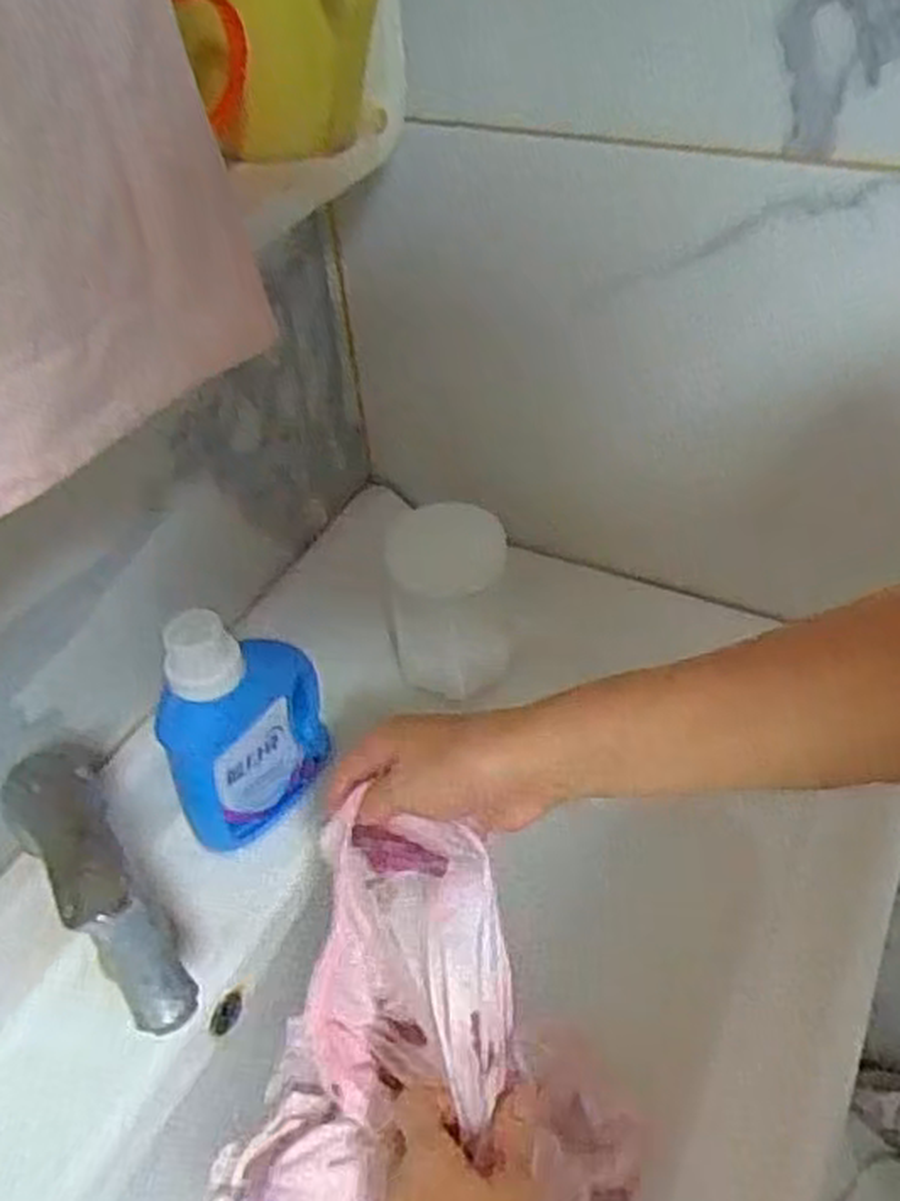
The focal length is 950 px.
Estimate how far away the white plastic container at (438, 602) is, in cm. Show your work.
Edges: (446, 502), (450, 700)
True size ≈ 15.2 cm
Size in the image = √((450 - 446)² + (700 - 502)²) = 198 px
Distance from the camera = focal length · true size / size in the image = 950 · 15.2 / 198 = 72.9 cm
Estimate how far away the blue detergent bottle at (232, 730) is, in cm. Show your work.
Edges: (214, 611), (214, 852)
True size ≈ 15.7 cm
Size in the image = 852 - 611 = 241 px
Distance from the camera = focal length · true size / size in the image = 950 · 15.7 / 241 = 61.9 cm
